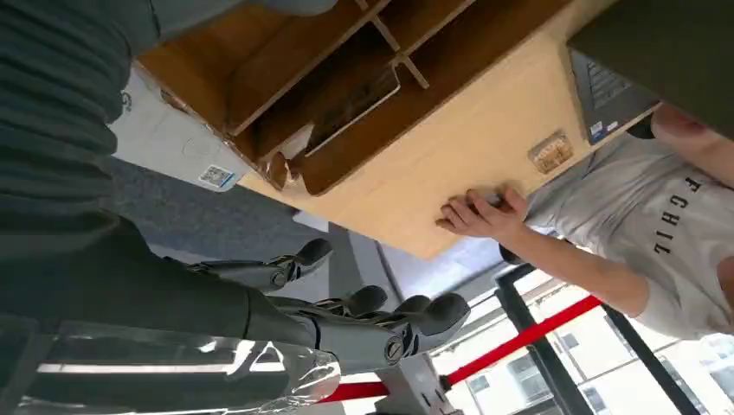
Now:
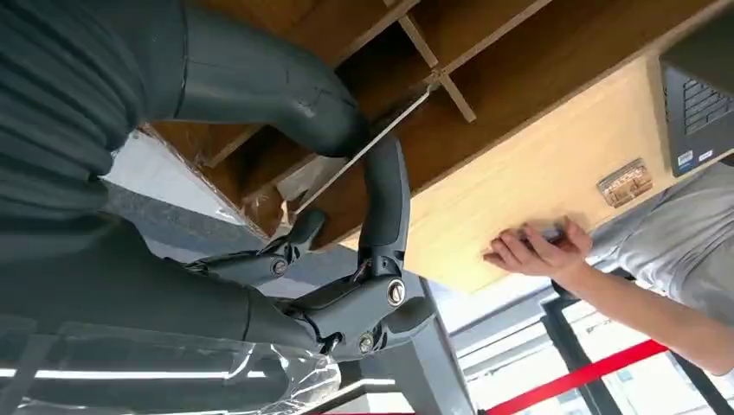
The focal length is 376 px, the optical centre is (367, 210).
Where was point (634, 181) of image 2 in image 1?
[558, 150]
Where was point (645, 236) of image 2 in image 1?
[576, 203]
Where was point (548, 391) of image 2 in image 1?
[500, 352]
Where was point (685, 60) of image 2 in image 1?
[585, 46]
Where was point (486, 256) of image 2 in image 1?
[437, 221]
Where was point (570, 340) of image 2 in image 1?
[520, 308]
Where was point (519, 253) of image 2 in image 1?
[466, 217]
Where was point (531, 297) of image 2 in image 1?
[487, 272]
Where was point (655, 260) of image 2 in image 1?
[585, 224]
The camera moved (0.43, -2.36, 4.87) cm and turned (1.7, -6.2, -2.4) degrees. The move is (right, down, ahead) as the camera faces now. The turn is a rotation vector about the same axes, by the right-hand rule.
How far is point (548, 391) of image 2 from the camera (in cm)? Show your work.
Same point in image 1: (500, 352)
Lens distortion: small
With the camera's turn undone = (500, 352) rotated by (-1.7, 6.2, 2.4) degrees = (543, 378)
Shift in y = 378 - 391 = -13 px
Pixels from centre = 378 - 210 = 168 px
Depth = (focal length × move down - pixels from centre × move ahead) / shift = (376 × (-2.36) - 168 × 4.87) / (-13) = (-887.36 - 818.16) / (-13) = -1705.52 / (-13) = 131.2 cm
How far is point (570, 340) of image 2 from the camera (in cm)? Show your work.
Same point in image 1: (520, 308)
Lens distortion: small
With the camera's turn undone = (520, 308) rotated by (-1.7, 6.2, 2.4) degrees = (567, 333)
Shift in y = 333 - 340 = -7 px, too small to triangulate
Estimated depth ≈ 303.2 cm
